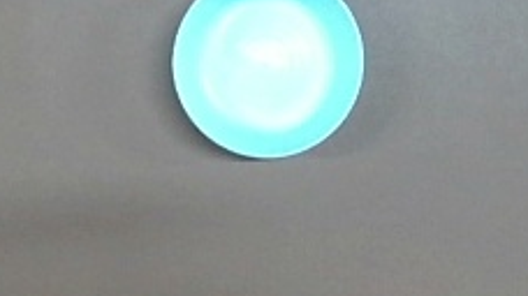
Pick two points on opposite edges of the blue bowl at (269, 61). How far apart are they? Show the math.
Physical size ~ 12.5 cm
Edge pixels: (170, 63), (364, 63)
Apparent size = 364 - 170 = 194 px
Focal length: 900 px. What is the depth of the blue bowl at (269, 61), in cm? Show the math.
Distance = focal length * physical size / apparent size = 900 * 12.5 / 194 = 58.0 cm
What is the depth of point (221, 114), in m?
0.598
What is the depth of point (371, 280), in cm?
62.1
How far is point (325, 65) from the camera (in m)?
0.591
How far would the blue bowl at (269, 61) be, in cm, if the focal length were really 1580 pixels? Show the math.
Distance = focal length * physical size / apparent size = 1580 * 12.5 / 194 = 101.8 cm
